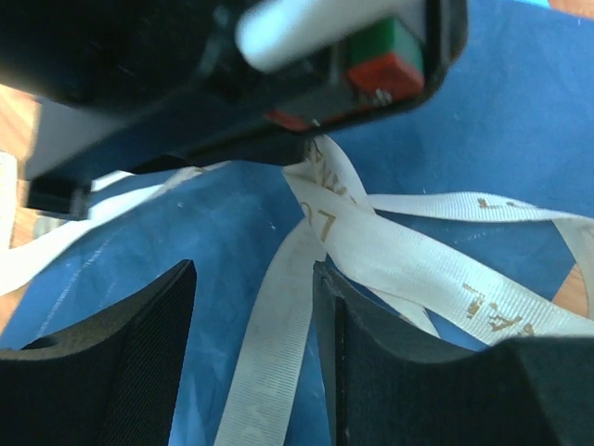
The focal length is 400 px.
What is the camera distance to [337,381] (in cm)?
9.8

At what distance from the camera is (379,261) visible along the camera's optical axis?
135mm

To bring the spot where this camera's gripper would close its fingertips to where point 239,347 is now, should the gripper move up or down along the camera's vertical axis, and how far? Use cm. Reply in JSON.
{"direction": "down", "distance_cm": 3.4}

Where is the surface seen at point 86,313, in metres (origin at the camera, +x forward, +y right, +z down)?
(0.174, -0.095, 0.041)

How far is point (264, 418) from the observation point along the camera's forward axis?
0.148m

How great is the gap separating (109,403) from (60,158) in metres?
0.047

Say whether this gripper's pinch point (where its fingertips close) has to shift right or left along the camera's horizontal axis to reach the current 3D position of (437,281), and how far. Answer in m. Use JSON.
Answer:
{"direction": "right", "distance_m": 0.062}

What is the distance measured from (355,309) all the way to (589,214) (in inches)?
4.02

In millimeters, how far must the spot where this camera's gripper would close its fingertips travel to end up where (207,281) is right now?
42

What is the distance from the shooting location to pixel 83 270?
0.184 metres

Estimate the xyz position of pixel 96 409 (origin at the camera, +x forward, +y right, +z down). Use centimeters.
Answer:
(6.2, -3.3, 3.0)

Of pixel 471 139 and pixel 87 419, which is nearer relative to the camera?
pixel 87 419

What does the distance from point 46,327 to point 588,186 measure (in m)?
0.225

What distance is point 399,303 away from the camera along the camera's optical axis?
13.9 centimetres

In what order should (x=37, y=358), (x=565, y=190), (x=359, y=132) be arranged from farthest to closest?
(x=359, y=132)
(x=565, y=190)
(x=37, y=358)

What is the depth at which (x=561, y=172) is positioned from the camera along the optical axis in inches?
5.88

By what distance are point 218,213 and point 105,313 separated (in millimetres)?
103

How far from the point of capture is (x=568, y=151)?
14.9cm

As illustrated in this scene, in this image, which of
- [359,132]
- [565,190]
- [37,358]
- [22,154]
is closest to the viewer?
[37,358]

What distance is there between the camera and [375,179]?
0.570ft

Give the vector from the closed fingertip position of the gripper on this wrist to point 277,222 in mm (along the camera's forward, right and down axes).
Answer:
(36, 7, -19)

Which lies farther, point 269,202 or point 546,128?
point 269,202

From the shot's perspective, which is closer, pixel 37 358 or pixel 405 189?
pixel 37 358

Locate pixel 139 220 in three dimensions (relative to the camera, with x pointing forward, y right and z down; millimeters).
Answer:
(195, -79, -1)

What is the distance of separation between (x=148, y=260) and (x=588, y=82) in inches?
7.57

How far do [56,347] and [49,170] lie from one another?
3.7 cm

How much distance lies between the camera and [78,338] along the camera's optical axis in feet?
0.246
